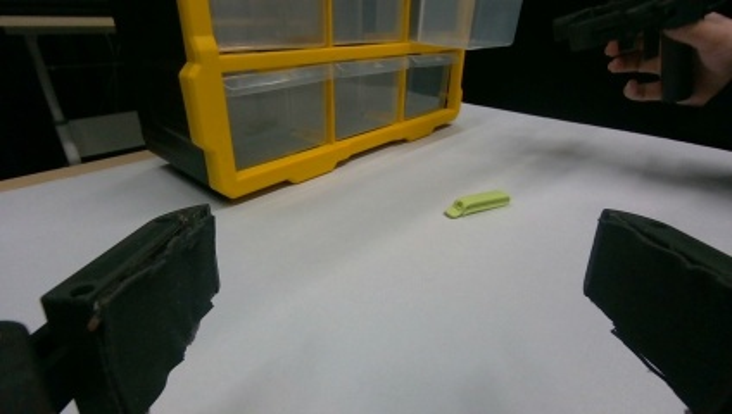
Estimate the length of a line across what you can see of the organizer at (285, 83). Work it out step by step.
Real span: about 41.1 cm
Edges: (138, 99), (460, 99)
Span in pixels = 460 - 138 = 322 px
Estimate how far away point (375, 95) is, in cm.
43.2
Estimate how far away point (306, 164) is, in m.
0.37
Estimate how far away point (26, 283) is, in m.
0.23
